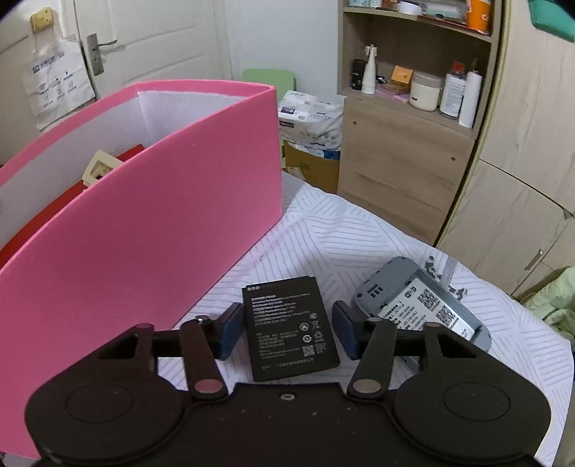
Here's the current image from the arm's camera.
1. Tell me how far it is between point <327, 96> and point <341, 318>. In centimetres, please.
123.2
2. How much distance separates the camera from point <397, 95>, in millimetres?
732
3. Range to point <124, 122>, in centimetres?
24.8
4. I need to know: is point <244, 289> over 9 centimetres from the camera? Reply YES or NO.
YES.
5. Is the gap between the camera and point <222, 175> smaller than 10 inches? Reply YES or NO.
YES.
